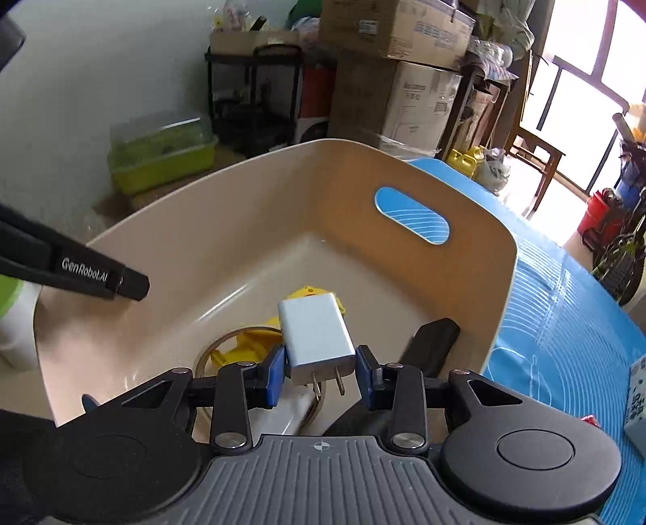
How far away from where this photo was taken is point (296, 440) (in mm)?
58

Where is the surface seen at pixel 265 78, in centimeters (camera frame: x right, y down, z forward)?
(-21.9, -77.0, 92.7)

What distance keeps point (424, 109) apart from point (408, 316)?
872 millimetres

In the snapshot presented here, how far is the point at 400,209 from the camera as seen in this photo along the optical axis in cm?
40.7

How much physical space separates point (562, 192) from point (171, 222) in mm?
2867

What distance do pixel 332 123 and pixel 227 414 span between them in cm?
107.4

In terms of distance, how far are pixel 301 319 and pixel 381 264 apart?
0.612ft

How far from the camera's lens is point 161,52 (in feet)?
2.314

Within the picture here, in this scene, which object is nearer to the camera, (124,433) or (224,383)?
(124,433)

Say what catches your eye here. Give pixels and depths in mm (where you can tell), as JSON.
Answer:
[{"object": "white plug charger", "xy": [317, 337], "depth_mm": 136}, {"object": "bin", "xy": [258, 189], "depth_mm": 238}, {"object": "patterned box", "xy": [635, 399]}]

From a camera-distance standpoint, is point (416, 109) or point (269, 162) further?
point (416, 109)

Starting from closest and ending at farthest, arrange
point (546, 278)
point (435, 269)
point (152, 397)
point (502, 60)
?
point (152, 397), point (435, 269), point (546, 278), point (502, 60)

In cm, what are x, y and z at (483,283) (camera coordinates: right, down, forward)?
(13.3, -0.1, 22.7)

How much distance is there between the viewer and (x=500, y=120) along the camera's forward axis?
1.410 meters

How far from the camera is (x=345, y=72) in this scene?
2.613 ft

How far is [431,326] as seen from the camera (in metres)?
0.241

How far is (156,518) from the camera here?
0.108ft

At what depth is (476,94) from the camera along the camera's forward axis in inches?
41.90
